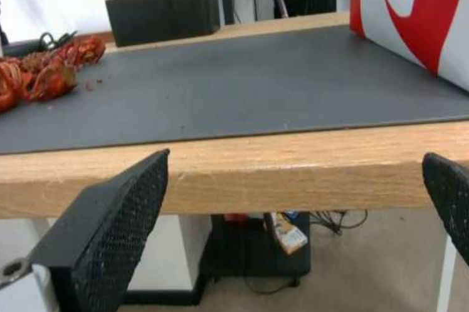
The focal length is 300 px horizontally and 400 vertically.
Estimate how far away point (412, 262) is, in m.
1.173
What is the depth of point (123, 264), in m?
0.088
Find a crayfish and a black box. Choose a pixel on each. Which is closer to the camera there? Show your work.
Crayfish: pixel (2, 82), depth ~ 33.4 cm
Black box: pixel (179, 13), depth ~ 64.9 cm
Comparison: 33.4 < 64.9
Closer: crayfish
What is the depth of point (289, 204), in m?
0.157
